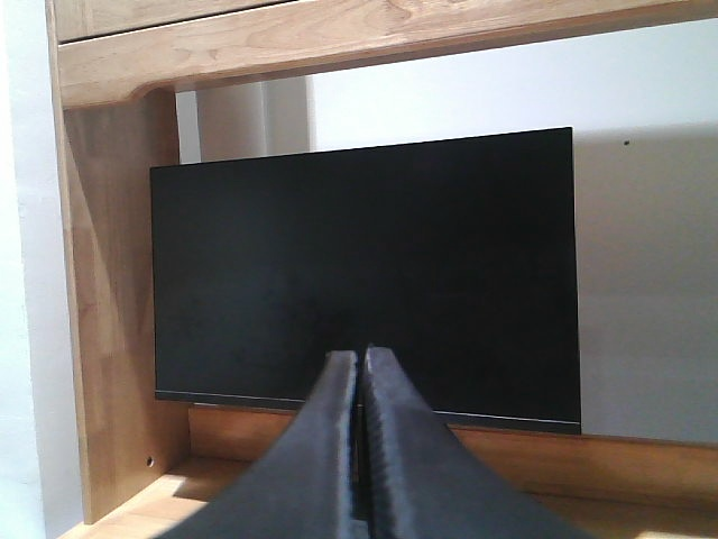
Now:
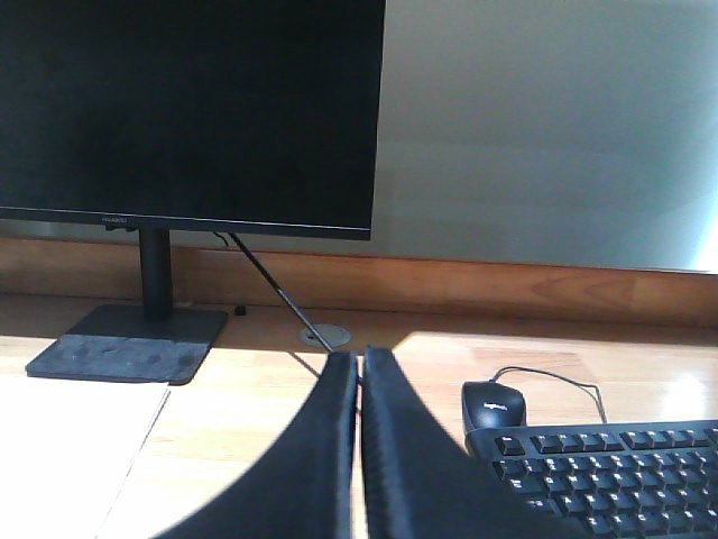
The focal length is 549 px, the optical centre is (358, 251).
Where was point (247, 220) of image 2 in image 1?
[453, 411]
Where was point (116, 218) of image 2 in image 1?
hidden
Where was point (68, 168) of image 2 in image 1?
[301, 364]
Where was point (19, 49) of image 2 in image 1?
[269, 271]
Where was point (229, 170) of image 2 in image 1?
[435, 362]
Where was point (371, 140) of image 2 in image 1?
[574, 331]
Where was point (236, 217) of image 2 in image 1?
[443, 408]
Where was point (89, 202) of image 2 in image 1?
hidden
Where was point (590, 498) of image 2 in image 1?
out of view
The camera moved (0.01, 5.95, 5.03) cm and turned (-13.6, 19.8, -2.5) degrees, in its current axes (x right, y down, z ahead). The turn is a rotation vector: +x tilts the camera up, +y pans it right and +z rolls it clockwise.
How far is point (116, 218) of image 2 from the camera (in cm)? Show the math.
In image 1: hidden, so can't triangulate
Depth ≈ 58.2 cm
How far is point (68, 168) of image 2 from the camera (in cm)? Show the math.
In image 1: (301, 364)
Lens distortion: small
Corrected for the turn = (301, 364) rotated by (13.6, -19.8, 2.5) degrees = (94, 228)
Parallax in y = 228 - 168 = 60 px
Pixels from centre = 228 - 251 = -23 px
Depth = (focal length × move down - pixels from centre × move ahead) / parallax = (549 × 5.95 - (-23) × 5.03) / 60 = (3266.55 - (-115.69)) / 60 = 3382.24 / 60 = 56.4 cm
